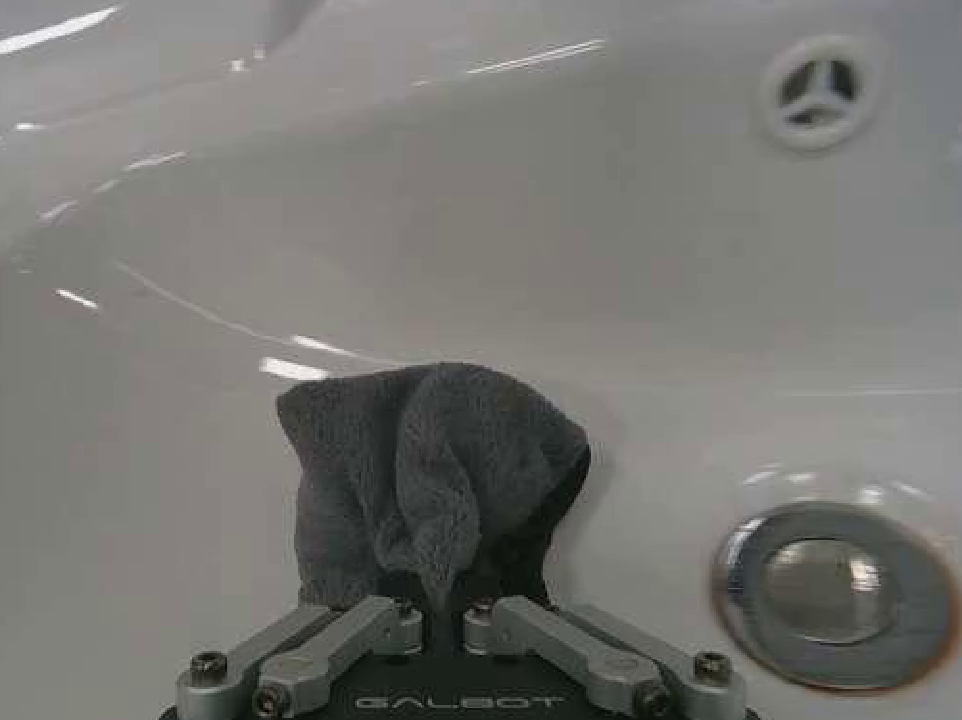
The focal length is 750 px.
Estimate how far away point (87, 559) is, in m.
0.273
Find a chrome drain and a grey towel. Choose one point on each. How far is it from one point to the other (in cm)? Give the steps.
Chrome drain: pixel (834, 598), depth ≈ 20.8 cm
Grey towel: pixel (432, 463), depth ≈ 19.2 cm
Gap in the image plane ≈ 12.0 cm
Depth gap = 20.8 - 19.2 = 1.6 cm
Straight-line distance = √(gap in the image plane² + depth gap²) = √(12.0² + 1.6²) = 12.1 cm
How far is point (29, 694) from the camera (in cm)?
24.6
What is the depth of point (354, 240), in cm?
26.1
